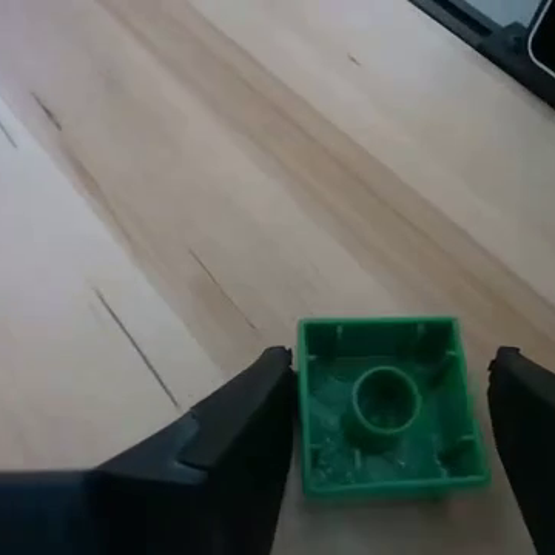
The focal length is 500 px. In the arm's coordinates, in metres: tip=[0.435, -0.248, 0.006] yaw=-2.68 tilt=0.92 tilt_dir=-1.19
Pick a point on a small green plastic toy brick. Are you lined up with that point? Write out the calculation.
Small green plastic toy brick: pixel (389, 404)
Spot straight below the gripper: (394, 369)
Gap right in the image: about -0.003 m
Gap up in the image: about -0.010 m
Image right, in the arm's axes = (cos(yaw), sin(yaw)) = (cos(-2.68), sin(-2.68)) = (-0.895, -0.445)
Image up, in the arm's axes = (-sin(yaw), cos(yaw)) = (0.445, -0.895)
Move = gap right * image right + gap up * image up = -0.003 * (-0.895, -0.445) + (-0.010) * (0.445, -0.895) = (-0.002, 0.010) m
Goal = tip + move = (0.435, -0.248) + (-0.002, 0.010) = (0.433, -0.238) m
Distance to move = sqrt((-0.002)^2 + 0.010^2) = 0.010 m
Lined up (within 0.02 m)? 0.010 < 0.02, so yes
